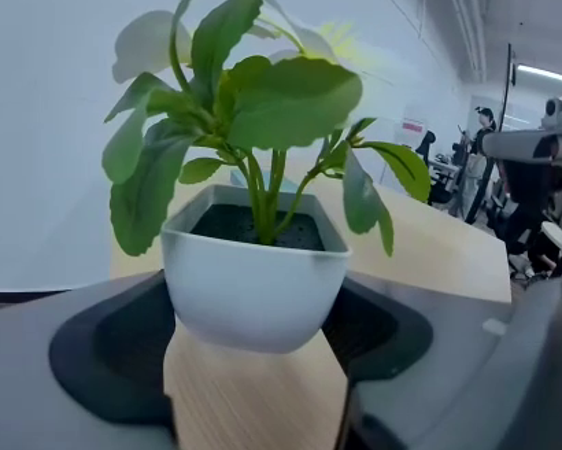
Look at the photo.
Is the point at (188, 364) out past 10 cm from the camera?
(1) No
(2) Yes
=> (2)
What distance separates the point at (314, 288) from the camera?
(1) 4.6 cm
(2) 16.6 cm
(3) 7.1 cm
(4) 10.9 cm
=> (3)
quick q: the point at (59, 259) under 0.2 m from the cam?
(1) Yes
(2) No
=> (2)
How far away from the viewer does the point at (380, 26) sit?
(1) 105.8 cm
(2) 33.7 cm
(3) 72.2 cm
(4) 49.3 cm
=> (1)
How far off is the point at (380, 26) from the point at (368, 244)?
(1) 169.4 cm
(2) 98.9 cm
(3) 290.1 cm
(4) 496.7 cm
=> (1)
